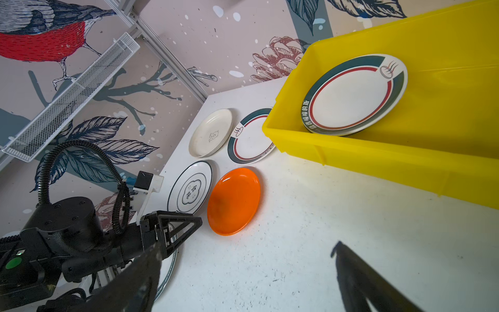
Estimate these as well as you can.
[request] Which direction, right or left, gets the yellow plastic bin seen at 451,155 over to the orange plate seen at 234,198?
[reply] left
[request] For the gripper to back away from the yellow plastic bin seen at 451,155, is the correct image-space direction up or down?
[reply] down
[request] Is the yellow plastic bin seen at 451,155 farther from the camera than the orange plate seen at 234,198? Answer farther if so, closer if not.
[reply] closer
